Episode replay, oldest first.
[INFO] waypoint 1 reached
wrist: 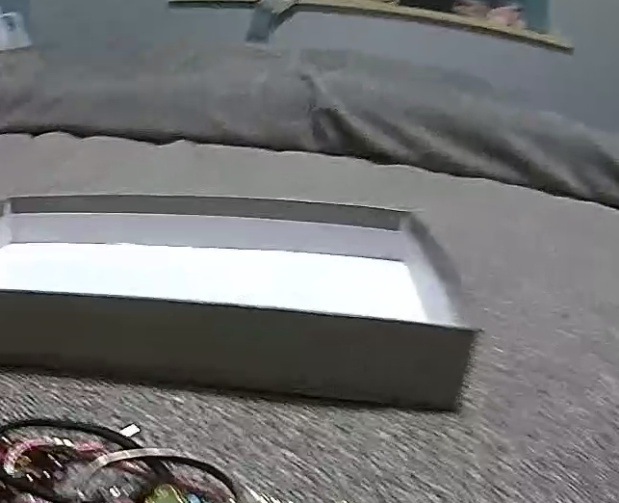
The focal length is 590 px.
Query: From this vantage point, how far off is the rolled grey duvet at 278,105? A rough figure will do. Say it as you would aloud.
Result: Eighty-five centimetres.
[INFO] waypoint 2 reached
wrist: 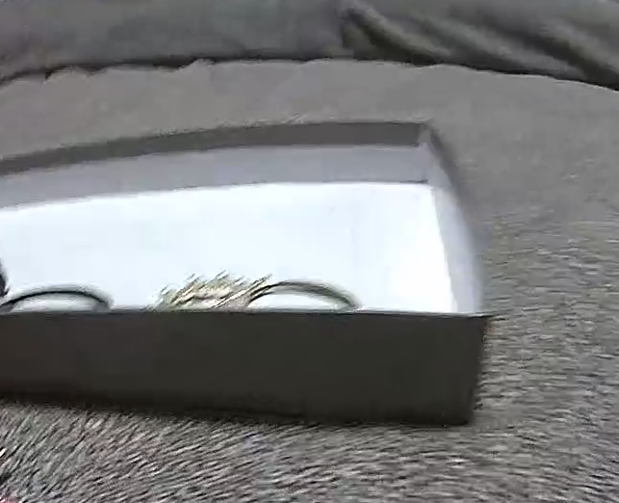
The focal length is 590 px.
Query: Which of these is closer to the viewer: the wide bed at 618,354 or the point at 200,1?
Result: The wide bed at 618,354.
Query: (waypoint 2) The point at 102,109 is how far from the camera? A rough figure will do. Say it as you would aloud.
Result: Fifty-nine centimetres.
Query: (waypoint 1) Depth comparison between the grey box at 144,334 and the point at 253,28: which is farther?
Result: The point at 253,28.
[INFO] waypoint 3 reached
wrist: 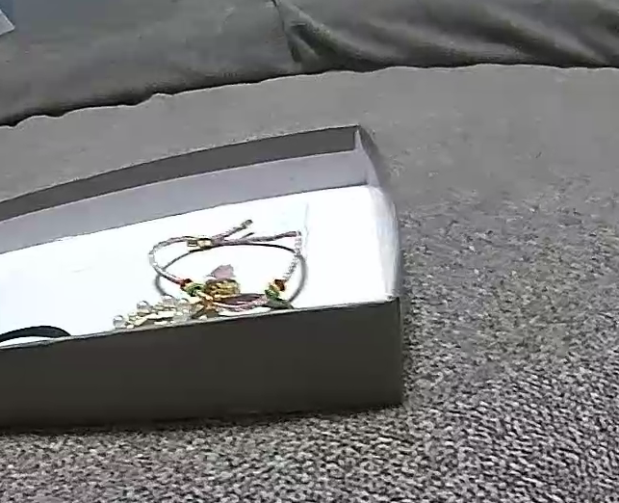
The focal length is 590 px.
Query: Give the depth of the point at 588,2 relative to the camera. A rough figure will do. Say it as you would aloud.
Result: Sixty-three centimetres.
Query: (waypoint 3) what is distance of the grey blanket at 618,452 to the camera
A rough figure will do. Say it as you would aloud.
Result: Fourteen centimetres.
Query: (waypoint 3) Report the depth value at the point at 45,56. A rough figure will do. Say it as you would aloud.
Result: Ninety-one centimetres.
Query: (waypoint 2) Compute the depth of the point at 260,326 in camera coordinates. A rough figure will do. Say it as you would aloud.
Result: Fifteen centimetres.
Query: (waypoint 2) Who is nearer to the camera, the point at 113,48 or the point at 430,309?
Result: The point at 430,309.
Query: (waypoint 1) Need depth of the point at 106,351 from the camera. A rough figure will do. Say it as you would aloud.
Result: Twenty-two centimetres.
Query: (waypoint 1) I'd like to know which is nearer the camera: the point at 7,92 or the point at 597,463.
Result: The point at 597,463.
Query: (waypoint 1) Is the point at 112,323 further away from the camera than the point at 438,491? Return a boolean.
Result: True
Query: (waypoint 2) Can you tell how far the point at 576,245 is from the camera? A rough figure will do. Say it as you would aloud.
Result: Twenty-six centimetres.
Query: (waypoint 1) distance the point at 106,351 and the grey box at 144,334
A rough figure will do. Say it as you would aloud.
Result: Two centimetres.
